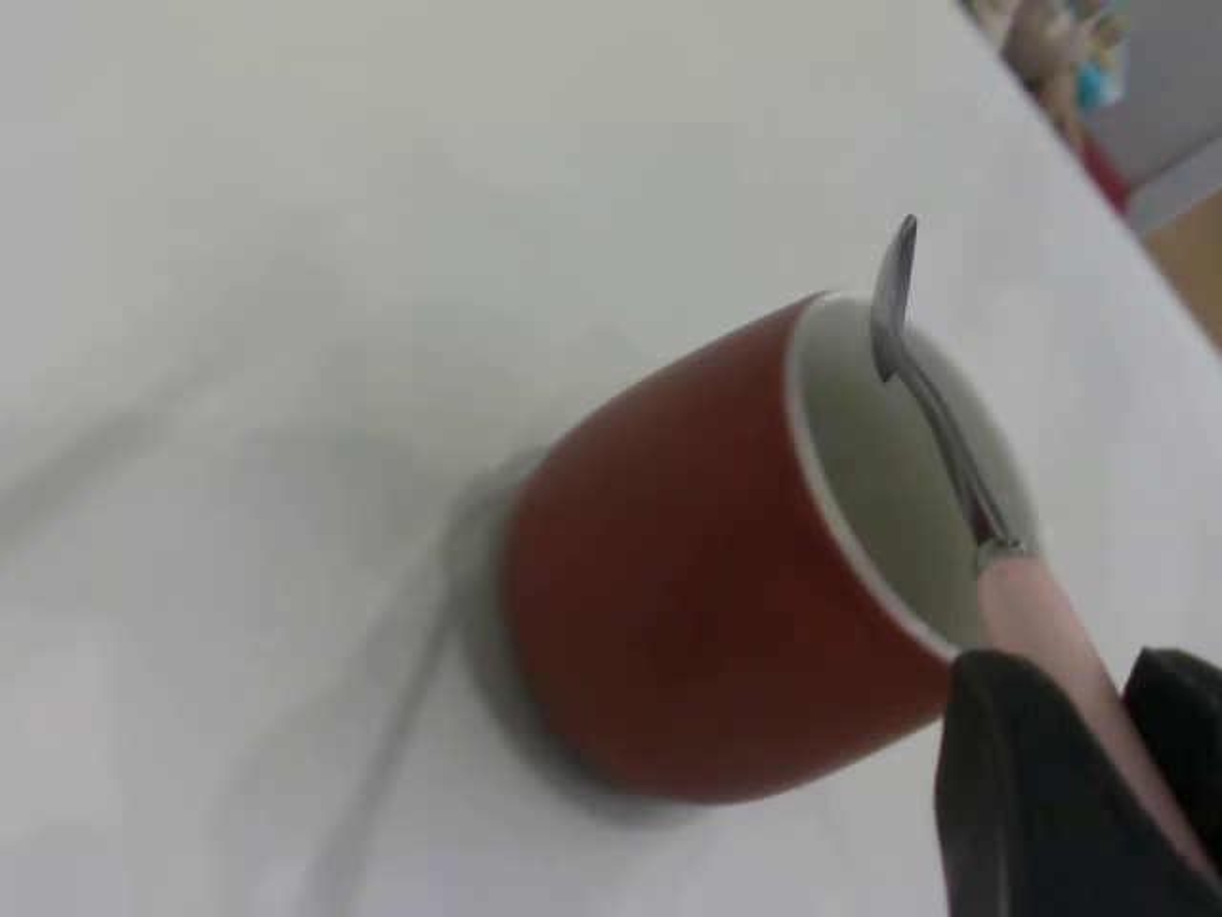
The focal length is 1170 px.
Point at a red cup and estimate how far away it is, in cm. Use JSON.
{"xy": [718, 648], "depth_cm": 20.4}
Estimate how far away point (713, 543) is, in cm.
19.9
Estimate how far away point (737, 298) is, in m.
0.373
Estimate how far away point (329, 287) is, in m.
0.259
